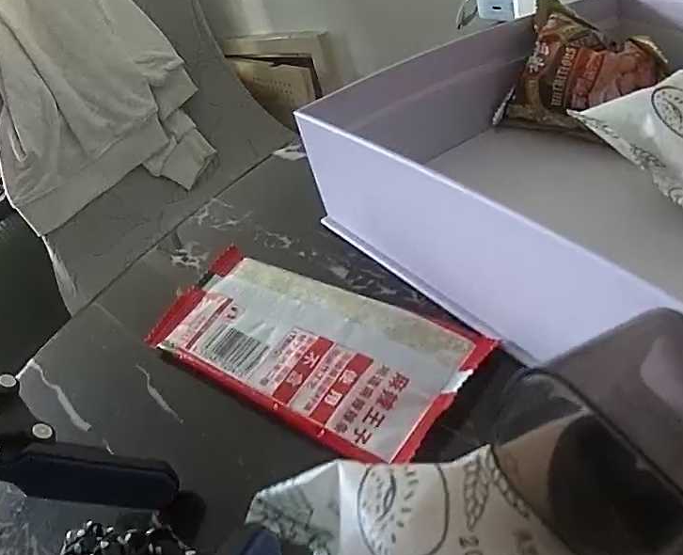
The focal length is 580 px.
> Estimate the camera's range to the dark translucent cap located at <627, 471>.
82mm
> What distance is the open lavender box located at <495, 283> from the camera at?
172mm
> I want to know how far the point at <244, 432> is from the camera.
197mm
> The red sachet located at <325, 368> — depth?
194mm
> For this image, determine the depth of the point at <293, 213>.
295mm
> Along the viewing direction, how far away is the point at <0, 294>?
833mm
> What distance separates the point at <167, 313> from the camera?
251mm
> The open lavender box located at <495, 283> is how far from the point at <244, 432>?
100mm
